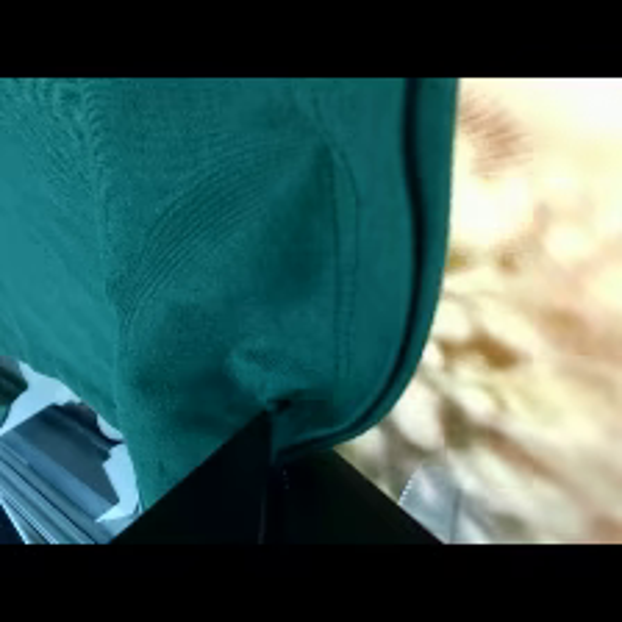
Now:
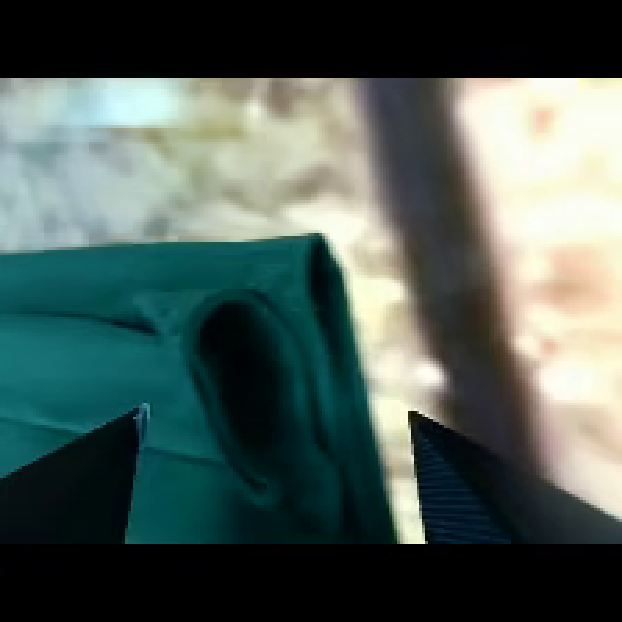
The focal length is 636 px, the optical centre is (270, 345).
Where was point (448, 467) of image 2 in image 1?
on the gripper
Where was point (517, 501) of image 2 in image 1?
on the gripper
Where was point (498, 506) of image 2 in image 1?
on the gripper
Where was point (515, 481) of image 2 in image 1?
on the gripper
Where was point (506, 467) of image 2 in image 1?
on the gripper
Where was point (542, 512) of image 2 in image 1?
on the gripper
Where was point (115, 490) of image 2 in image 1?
on the gripper
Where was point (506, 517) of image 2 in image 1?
on the gripper
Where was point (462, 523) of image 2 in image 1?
on the gripper
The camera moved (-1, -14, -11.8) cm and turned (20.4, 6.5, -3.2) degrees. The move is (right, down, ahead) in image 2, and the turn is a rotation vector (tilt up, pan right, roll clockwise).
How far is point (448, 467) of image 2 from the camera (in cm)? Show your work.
Same point in image 1: it moves with the camera, so can't triangulate
Estimated depth ≈ 16.4 cm
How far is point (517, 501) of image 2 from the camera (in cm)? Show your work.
Same point in image 1: it moves with the camera, so can't triangulate
Estimated depth ≈ 13.9 cm
